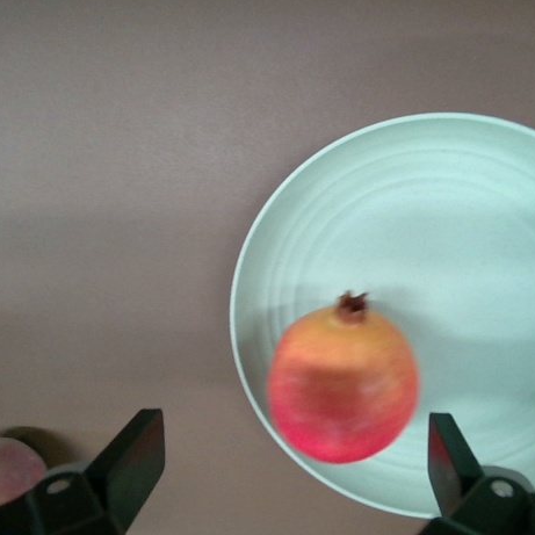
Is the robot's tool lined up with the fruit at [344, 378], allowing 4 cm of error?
Yes
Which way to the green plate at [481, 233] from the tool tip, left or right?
Looks like right.
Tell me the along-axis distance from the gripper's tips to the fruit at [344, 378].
Looks like 4.7 cm.
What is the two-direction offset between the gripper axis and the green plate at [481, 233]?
Move the gripper 9.6 cm right and 6.3 cm up.
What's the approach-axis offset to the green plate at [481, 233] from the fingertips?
9.5 cm forward.
